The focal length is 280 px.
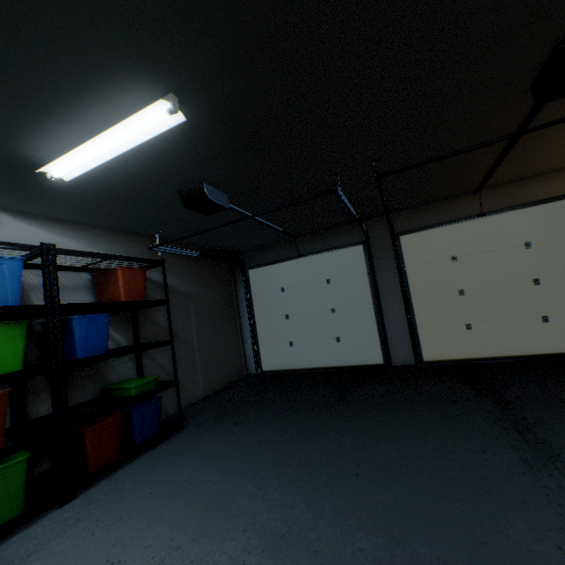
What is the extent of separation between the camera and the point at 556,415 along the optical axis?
230 cm

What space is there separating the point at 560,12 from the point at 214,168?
89.4 inches

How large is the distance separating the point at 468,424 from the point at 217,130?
9.97 ft

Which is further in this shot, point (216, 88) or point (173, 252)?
point (173, 252)

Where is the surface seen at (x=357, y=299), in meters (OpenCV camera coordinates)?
(1.28, 0.30, 4.86)

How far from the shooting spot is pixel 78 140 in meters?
1.84

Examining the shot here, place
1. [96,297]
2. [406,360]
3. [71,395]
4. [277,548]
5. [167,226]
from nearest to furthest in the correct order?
[277,548] → [71,395] → [96,297] → [167,226] → [406,360]

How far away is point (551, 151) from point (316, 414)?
3.92 m

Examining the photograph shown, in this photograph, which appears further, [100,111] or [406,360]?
[406,360]

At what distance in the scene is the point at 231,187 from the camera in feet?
9.35

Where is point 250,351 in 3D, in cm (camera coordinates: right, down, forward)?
(-65, 140, 570)

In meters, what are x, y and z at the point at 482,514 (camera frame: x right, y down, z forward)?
(1.02, 1.19, 1.45)

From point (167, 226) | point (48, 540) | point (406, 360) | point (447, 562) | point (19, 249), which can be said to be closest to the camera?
point (447, 562)

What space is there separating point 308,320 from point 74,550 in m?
4.03

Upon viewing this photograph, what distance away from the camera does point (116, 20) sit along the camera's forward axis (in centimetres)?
117

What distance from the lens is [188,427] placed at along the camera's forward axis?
10.7 ft

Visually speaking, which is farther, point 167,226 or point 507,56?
point 167,226

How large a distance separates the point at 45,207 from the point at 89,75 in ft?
6.07

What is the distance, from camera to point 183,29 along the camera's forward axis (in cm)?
125

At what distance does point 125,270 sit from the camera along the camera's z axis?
2.96 metres

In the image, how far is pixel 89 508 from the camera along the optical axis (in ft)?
6.56

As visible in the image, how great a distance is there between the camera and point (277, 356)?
543cm

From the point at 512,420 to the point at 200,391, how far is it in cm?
383
